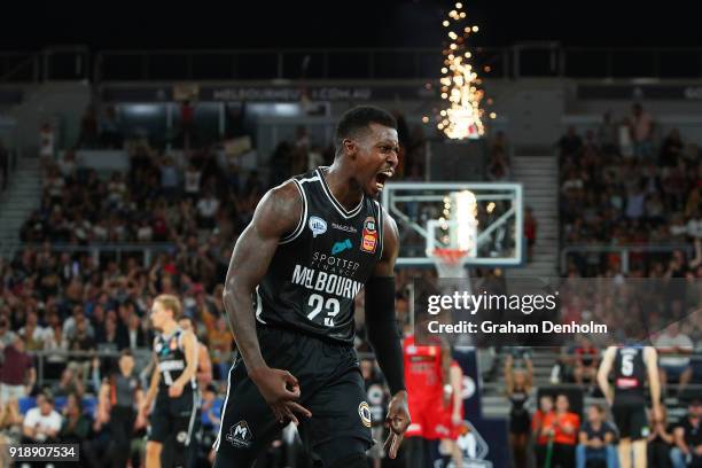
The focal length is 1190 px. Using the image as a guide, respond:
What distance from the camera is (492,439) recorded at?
1402cm

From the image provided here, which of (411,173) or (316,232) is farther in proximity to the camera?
(411,173)

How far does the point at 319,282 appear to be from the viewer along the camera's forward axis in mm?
5383

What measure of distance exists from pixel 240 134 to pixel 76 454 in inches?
717

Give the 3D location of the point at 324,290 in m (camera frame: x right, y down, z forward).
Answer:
(-0.12, 0.26, 5.40)

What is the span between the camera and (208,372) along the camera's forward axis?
44.8ft

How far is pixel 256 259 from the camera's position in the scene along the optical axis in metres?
5.18

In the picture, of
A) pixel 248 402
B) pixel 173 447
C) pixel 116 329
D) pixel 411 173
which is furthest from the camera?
pixel 411 173

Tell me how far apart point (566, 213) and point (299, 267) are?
1842cm

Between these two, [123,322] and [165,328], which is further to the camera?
[123,322]

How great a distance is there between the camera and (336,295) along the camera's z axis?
17.8 feet

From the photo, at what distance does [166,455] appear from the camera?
455 inches

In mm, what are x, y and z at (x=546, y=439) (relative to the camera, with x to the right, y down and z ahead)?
(2400, 2527, 14633)

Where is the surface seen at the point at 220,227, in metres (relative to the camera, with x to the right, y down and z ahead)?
(-2.54, -0.12, 23.27)

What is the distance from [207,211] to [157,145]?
4478mm

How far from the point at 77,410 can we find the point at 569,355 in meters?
6.46

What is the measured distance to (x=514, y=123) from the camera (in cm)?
2662

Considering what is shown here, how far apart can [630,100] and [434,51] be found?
4662mm

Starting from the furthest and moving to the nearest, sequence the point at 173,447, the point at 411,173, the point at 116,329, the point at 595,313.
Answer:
the point at 411,173 → the point at 116,329 → the point at 173,447 → the point at 595,313

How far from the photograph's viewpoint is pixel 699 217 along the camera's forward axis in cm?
2225

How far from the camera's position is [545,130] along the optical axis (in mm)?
26641

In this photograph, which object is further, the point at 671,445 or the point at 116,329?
the point at 116,329

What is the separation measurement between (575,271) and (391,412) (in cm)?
1510
